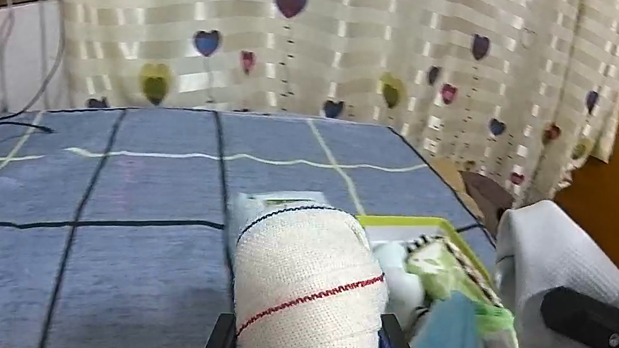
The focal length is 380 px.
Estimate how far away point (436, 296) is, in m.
0.33
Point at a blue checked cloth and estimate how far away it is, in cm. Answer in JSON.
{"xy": [52, 275], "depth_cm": 29.4}
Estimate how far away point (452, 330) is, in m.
0.25
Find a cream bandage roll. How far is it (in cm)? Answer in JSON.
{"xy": [311, 291], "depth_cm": 10.2}
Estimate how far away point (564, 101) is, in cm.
78.2
